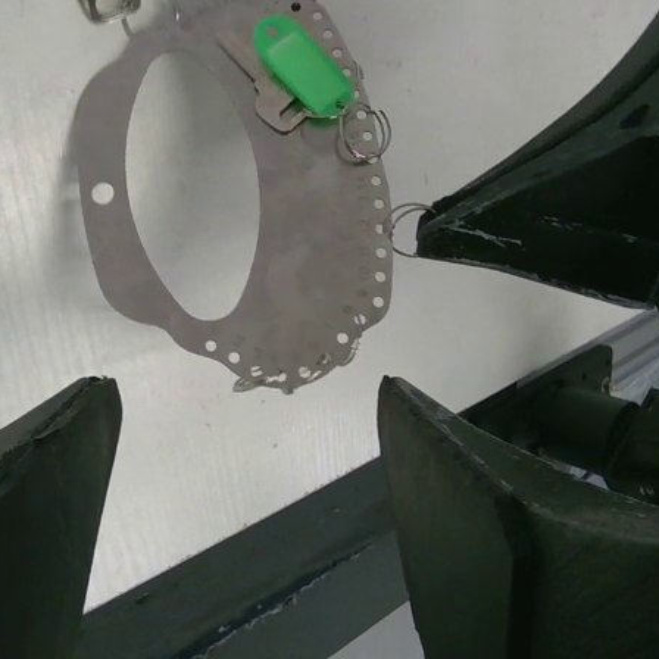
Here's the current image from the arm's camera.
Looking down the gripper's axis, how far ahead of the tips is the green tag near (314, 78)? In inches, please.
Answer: 5.5 inches
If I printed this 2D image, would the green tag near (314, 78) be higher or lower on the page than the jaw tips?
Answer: higher
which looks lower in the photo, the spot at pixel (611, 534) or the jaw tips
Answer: the spot at pixel (611, 534)
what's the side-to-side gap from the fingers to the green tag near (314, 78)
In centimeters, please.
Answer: right 2.4 centimeters
